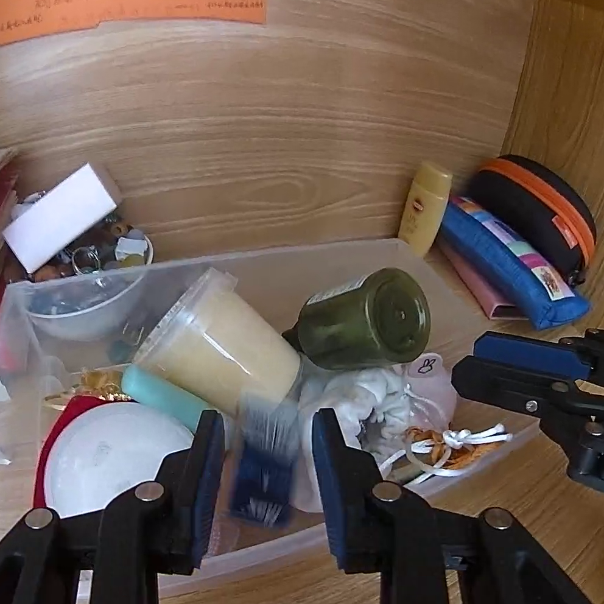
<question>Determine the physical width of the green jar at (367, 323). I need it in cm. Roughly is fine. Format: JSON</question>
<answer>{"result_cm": 4}</answer>
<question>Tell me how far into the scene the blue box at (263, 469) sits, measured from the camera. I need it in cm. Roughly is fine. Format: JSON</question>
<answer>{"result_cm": 16}</answer>
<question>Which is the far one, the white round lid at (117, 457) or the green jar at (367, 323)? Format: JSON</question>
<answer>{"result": "green jar"}</answer>
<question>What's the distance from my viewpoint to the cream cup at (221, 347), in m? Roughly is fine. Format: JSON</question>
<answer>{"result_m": 0.16}</answer>
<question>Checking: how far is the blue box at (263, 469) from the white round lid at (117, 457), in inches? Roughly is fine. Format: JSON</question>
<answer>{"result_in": 3}</answer>
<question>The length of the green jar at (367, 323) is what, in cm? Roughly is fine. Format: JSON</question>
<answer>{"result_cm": 6}</answer>
